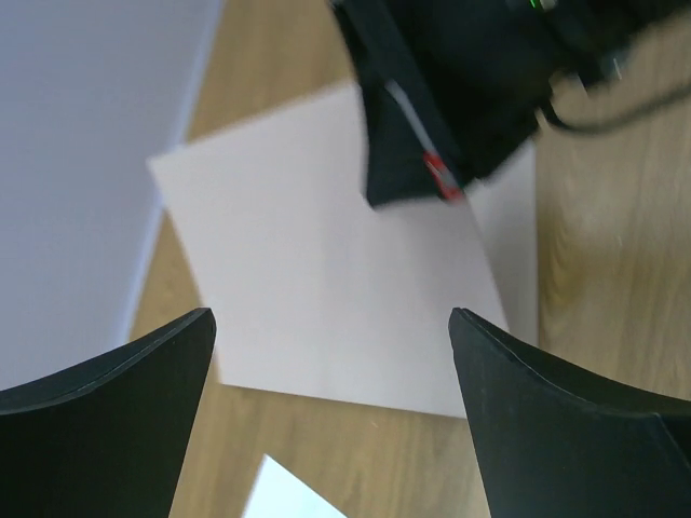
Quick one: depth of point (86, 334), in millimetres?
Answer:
Roughly 545 millimetres.
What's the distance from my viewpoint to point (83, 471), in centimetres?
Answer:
It's about 7.6 centimetres away.
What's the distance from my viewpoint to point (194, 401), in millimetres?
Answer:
Around 131 millimetres.
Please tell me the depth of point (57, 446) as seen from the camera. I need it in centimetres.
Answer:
I'd estimate 7.0 centimetres.
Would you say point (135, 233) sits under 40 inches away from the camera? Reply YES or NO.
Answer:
YES.
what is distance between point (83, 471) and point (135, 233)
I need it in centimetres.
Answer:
Roughly 56.6 centimetres.
